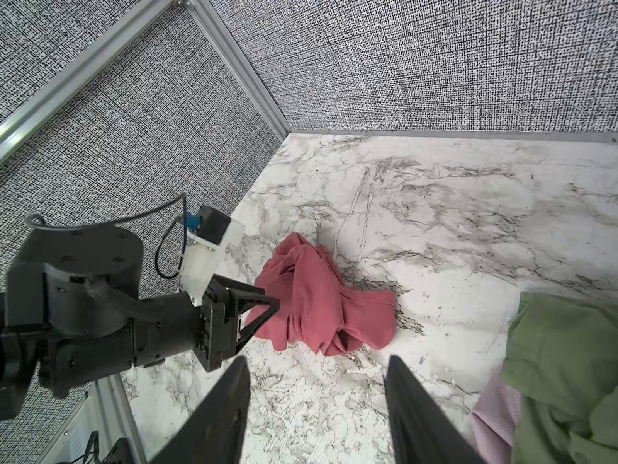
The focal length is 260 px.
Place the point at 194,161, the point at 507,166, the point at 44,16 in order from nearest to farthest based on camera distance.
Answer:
the point at 507,166, the point at 44,16, the point at 194,161

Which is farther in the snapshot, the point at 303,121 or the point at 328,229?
the point at 303,121

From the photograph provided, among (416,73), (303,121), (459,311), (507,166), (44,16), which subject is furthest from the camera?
(303,121)

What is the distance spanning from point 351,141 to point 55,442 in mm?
895

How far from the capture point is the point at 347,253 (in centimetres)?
44.9

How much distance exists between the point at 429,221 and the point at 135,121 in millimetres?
628

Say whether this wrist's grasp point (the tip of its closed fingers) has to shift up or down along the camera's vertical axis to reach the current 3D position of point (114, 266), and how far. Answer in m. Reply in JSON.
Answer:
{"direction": "up", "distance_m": 0.025}

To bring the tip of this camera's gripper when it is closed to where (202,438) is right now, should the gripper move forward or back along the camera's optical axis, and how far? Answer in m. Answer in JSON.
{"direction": "back", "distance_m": 0.034}

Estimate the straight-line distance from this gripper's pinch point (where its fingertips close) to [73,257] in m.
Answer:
0.185

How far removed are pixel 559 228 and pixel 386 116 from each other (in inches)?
13.89

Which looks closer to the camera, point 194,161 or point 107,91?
point 107,91

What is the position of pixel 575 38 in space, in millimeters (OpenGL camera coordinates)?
(308, 209, -279)

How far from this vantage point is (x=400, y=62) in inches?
16.72

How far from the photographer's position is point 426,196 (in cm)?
42.1

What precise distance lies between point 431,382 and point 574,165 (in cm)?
32.4

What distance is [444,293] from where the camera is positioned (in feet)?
1.102

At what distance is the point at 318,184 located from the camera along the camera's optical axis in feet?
1.909

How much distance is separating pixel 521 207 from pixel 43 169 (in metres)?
0.802

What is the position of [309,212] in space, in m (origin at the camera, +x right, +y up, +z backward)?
(0.003, 0.040, -0.550)

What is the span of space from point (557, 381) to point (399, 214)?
0.892ft

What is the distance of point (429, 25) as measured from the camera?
35.8cm

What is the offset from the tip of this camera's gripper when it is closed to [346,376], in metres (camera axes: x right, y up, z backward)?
(0.048, -0.133, -0.254)

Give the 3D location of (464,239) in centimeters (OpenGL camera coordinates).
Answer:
(21.9, -0.9, -35.6)

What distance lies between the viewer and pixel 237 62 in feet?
2.170

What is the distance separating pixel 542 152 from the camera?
0.358m

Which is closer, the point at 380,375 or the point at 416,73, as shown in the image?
the point at 380,375

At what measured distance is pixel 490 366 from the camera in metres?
0.277
